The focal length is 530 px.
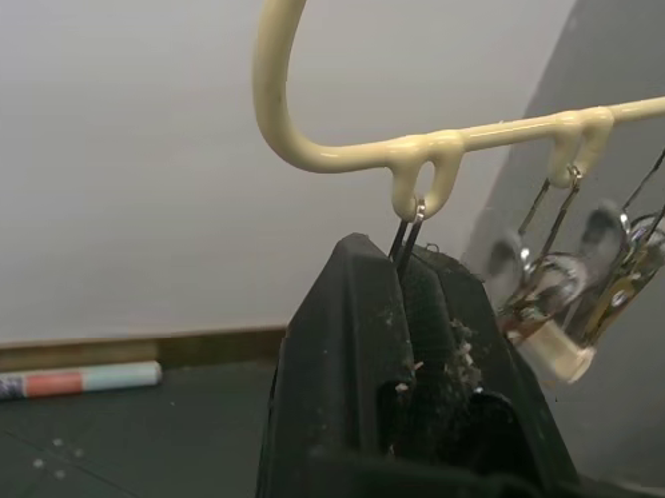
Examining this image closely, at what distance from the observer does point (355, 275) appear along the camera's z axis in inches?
3.00

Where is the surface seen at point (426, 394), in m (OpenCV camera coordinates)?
(0.012, 0.018, 0.066)

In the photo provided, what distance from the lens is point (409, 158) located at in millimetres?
95

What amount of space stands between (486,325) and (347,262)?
0.02 m

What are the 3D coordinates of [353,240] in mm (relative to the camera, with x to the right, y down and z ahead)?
(3, -1, 88)

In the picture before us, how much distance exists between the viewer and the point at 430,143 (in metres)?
0.10

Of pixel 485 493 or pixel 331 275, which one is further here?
pixel 331 275

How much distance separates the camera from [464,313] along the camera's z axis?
74 mm

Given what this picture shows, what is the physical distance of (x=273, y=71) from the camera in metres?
0.08

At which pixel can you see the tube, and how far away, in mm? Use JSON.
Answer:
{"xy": [35, 383], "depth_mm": 893}

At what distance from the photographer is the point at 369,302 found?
0.233ft

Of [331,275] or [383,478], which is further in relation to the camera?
[331,275]

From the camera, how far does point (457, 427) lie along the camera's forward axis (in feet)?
0.21

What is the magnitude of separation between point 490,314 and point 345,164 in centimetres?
3.7

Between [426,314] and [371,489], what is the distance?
30 mm

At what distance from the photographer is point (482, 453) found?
0.206 ft

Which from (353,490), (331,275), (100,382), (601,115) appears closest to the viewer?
(353,490)

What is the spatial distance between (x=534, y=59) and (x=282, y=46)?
0.85 m
